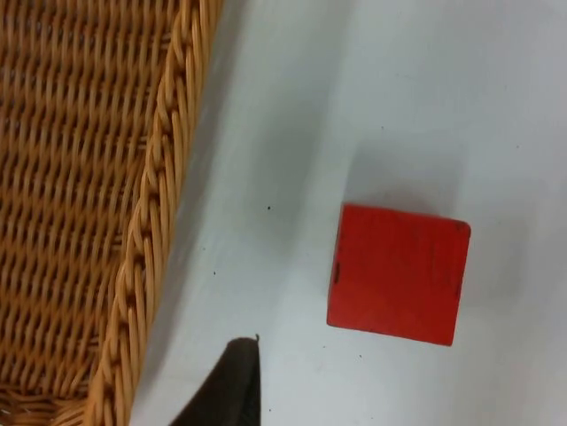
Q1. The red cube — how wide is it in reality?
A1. Approximately 4.9 centimetres.

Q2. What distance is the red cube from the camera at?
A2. Approximately 20.9 centimetres.

